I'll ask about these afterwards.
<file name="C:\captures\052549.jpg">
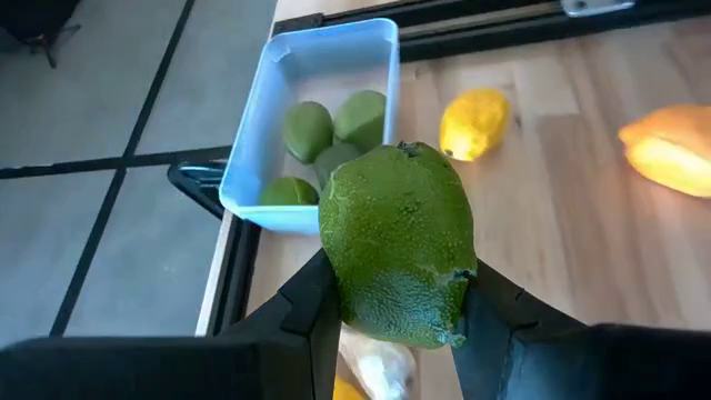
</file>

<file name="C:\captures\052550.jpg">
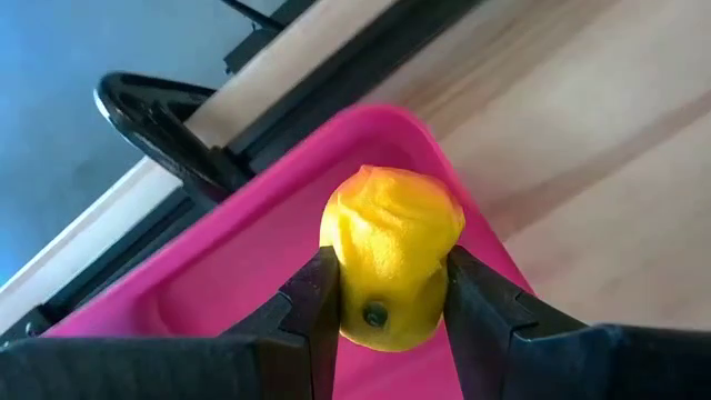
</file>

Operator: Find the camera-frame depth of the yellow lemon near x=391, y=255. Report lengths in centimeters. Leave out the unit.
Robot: 8.9
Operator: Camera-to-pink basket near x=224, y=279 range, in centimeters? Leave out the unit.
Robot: 19.2
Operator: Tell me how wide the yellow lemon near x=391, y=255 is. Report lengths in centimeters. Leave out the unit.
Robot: 3.6
